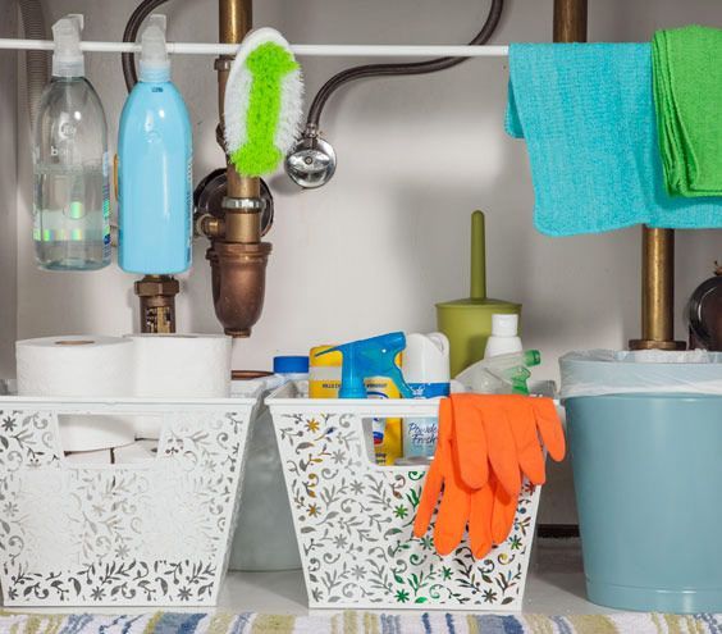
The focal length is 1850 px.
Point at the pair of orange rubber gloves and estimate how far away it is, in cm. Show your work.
Position in the image: (485, 466)
Edges: (437, 550), (526, 396)
Span in pixels = sqrt((526 - 437)^2 + (550 - 396)^2) = 178 px
Real span: about 17.2 cm
Distance = focal length * real span / span in pixels = 1850 * 17.2 / 178 = 178.8 cm
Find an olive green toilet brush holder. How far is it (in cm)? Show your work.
Position in the image: (471, 309)
Edges: (455, 375), (483, 214)
Span in pixels = sqrt((483 - 455)^2 + (375 - 214)^2) = 163 px
Real span: about 19.1 cm
Distance = focal length * real span / span in pixels = 1850 * 19.1 / 163 = 216.8 cm
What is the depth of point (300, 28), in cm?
229.6
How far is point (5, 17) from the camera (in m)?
2.247
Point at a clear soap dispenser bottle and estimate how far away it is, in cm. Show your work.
Position in the image: (69, 163)
Edges: (67, 17), (72, 268)
Span in pixels = sqrt((72 - 67)^2 + (268 - 17)^2) = 251 px
Real span: about 25.8 cm
Distance = focal length * real span / span in pixels = 1850 * 25.8 / 251 = 190.2 cm
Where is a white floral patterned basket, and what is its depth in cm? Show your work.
Position in the image: (382, 518)
Edges: (266, 402), (512, 610)
Span in pixels = sqrt((512 - 266)^2 + (610 - 402)^2) = 322 px
Real span: about 32.2 cm
Distance = focal length * real span / span in pixels = 1850 * 32.2 / 322 = 185.0 cm
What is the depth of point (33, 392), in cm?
186.3
